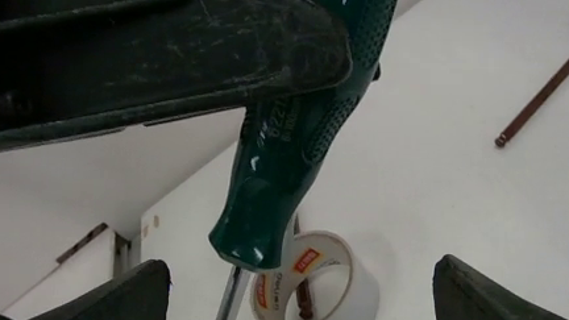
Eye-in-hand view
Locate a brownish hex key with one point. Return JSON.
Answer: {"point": [556, 78]}
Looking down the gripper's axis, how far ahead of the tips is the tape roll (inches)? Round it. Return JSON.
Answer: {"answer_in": 5}
